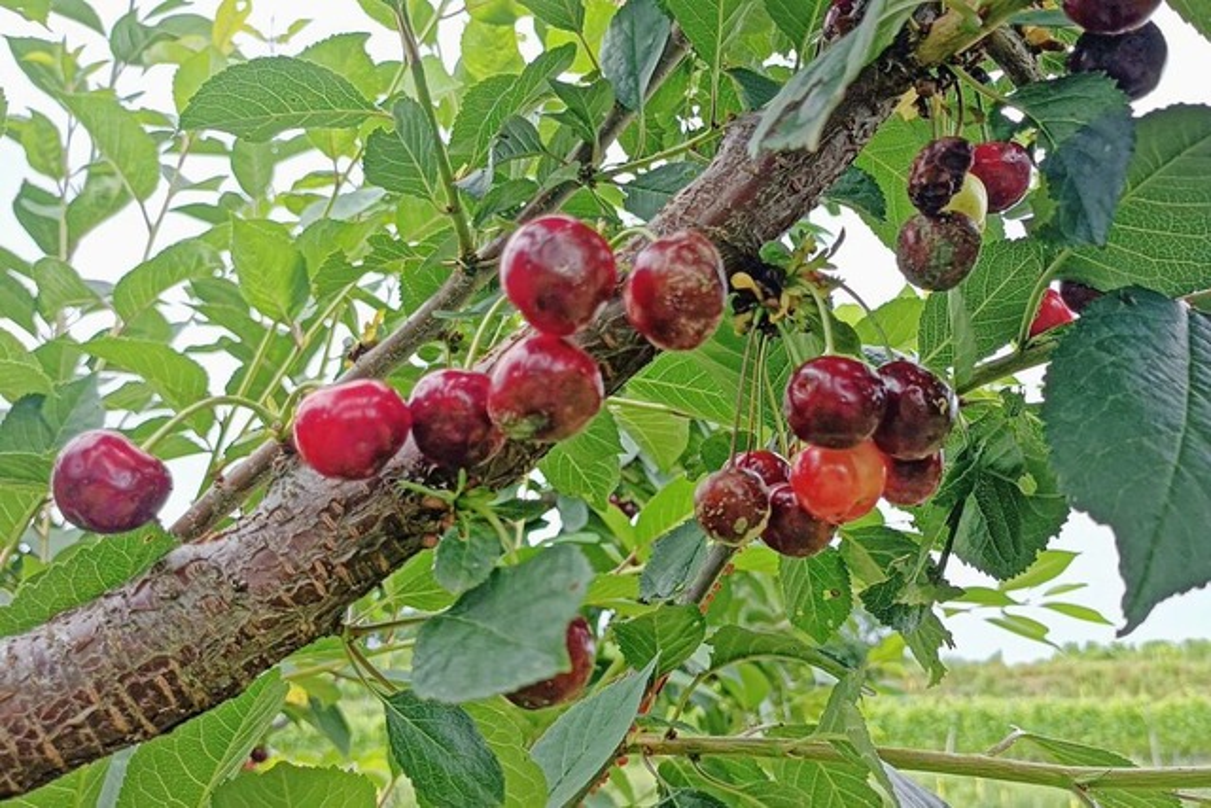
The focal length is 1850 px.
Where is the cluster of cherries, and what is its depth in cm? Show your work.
Location: (835, 456)
Endpoints: (708, 534), (947, 386)
Apparent size = √((947 − 708)² + (534 − 386)²) = 281 px
Physical size ≈ 5.9 cm
Depth = focal length × physical size ÷ apparent size = 1850 × 5.9 ÷ 281 = 38.8 cm
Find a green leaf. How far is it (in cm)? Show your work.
Location: (275, 99)
Endpoints: (186, 106), (373, 105)
Apparent size = √((373 − 186)² + (106 − 105)²) = 187 px
Physical size ≈ 4.9 cm
Depth = focal length × physical size ÷ apparent size = 1850 × 4.9 ÷ 187 = 48.5 cm
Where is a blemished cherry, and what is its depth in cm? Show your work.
Location: (557, 273)
Endpoints: (532, 222), (583, 326)
Apparent size = √((583 − 532)² + (326 − 222)²) = 116 px
Physical size ≈ 2.2 cm
Depth = focal length × physical size ÷ apparent size = 1850 × 2.2 ÷ 116 = 35.1 cm
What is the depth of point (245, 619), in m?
0.370
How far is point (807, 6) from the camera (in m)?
0.408
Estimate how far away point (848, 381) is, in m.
0.369
